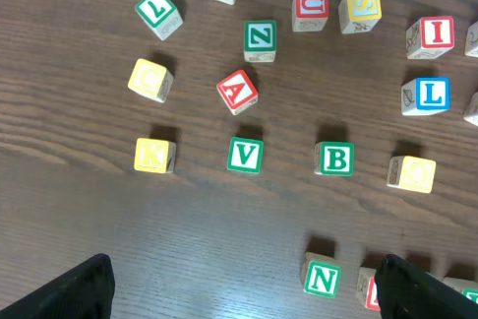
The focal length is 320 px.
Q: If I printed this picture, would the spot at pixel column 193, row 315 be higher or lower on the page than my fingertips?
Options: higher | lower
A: lower
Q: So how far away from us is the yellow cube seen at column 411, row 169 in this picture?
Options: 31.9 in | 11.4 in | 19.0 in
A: 11.4 in
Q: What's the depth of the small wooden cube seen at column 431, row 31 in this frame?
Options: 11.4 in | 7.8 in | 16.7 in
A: 11.4 in
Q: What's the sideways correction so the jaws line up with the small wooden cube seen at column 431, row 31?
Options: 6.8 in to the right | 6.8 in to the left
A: 6.8 in to the right
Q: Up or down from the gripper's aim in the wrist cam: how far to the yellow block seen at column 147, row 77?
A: 0.4 in up.
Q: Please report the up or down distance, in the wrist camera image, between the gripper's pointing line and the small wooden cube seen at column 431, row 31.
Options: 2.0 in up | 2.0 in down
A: 2.0 in up
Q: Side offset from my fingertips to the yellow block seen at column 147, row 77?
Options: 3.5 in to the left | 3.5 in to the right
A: 3.5 in to the left
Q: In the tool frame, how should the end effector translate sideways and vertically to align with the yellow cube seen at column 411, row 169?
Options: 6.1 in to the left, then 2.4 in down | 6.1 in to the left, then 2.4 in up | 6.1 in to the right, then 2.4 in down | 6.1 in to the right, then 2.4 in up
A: 6.1 in to the right, then 2.4 in down
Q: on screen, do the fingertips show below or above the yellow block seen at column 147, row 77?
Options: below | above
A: below
